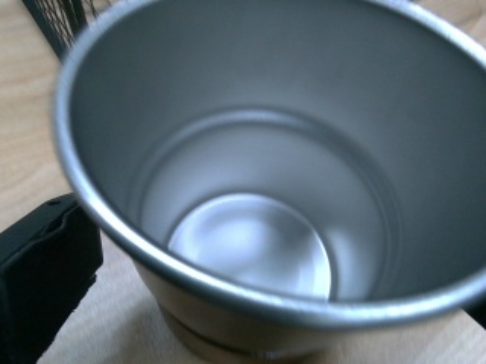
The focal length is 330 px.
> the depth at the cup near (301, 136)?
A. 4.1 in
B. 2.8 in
A
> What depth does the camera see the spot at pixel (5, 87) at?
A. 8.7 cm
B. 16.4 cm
B
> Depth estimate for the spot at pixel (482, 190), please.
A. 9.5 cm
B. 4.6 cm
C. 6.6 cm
C
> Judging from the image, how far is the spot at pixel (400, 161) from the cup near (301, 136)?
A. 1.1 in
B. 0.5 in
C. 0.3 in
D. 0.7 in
A
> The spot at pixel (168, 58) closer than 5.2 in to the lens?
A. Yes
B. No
A
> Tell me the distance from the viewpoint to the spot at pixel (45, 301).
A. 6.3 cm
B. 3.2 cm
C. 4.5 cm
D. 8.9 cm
A
